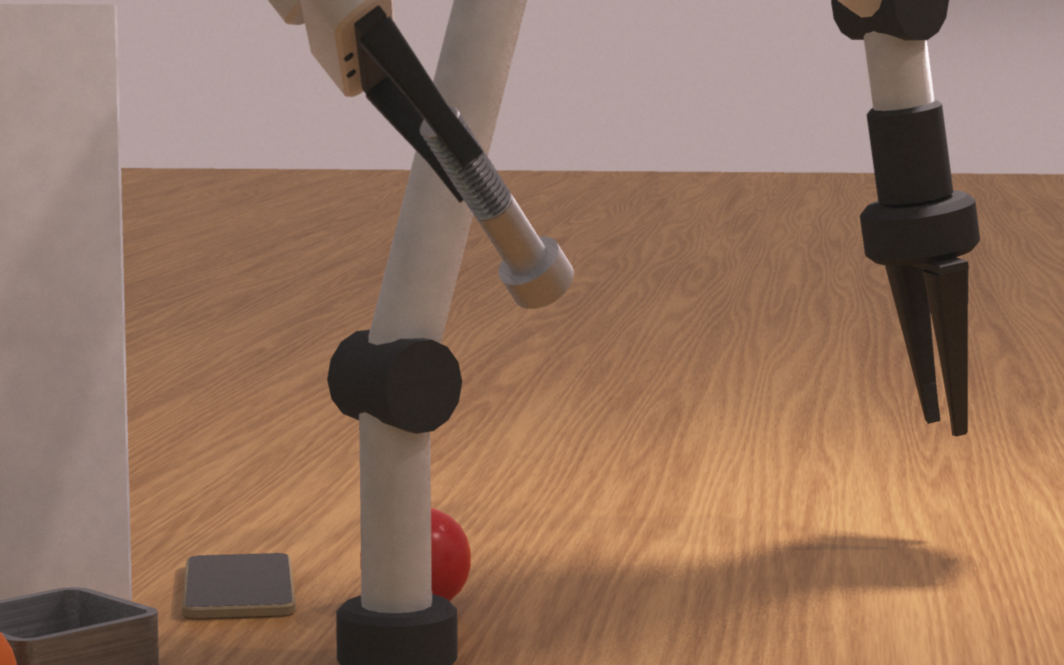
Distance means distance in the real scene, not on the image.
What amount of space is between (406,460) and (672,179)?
4.135 m

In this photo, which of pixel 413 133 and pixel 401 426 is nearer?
pixel 413 133

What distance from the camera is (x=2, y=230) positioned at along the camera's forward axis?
141.0cm

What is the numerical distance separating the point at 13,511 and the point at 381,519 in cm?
26.7

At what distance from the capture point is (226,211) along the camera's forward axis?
450.7cm

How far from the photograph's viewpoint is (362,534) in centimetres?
131.9

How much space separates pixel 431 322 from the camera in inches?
51.22

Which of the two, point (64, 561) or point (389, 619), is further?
point (64, 561)

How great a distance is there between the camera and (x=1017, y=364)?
248.9 cm

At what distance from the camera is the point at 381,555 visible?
130.9 cm

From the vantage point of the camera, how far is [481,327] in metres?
2.802

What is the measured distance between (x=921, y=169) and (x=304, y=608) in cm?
49.7

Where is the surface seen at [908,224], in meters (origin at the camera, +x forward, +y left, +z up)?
(1.546, -0.249, 0.072)

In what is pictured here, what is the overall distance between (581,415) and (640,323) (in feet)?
2.182

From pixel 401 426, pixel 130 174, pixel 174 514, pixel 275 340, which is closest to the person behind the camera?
pixel 401 426

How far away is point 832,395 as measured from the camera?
2.288 meters

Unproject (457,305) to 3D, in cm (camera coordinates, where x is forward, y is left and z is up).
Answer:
(301.5, 9.6, 3.5)
